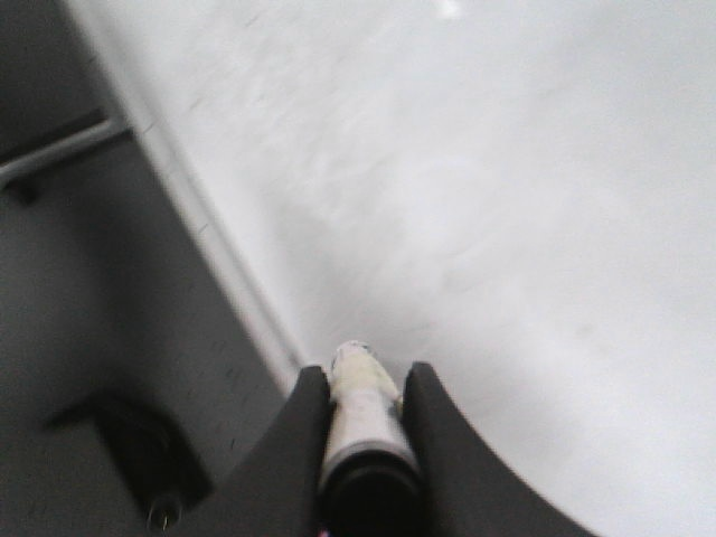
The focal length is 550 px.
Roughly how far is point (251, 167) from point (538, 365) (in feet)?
0.604

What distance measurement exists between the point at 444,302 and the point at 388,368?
47 millimetres

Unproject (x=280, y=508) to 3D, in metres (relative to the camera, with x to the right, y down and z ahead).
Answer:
(-0.010, 0.030, 0.067)

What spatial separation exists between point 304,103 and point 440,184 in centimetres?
8.8

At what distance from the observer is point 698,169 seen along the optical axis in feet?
0.626

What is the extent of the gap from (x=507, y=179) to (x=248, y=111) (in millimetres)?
154

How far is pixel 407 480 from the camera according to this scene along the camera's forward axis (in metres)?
0.078

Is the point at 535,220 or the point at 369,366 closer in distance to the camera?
the point at 369,366

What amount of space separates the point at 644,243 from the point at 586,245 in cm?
2.0

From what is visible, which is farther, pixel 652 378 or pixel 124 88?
pixel 124 88

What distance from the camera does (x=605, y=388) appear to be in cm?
21.5

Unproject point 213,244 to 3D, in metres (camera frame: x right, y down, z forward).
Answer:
(-0.089, -0.007, 0.326)

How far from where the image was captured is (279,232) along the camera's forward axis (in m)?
0.301

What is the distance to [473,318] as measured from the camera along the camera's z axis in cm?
24.3

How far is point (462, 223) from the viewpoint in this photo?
0.791ft

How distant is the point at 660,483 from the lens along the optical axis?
0.682 feet

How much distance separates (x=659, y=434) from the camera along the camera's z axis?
0.677ft

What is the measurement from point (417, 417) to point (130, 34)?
0.356 metres

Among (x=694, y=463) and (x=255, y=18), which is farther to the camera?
(x=255, y=18)

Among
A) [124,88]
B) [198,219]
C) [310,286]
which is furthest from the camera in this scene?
[124,88]

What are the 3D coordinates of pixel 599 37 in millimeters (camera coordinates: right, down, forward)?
(87, -81, 203)

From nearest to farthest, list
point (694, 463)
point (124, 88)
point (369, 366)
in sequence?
point (369, 366) < point (694, 463) < point (124, 88)

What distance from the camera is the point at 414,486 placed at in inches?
3.09
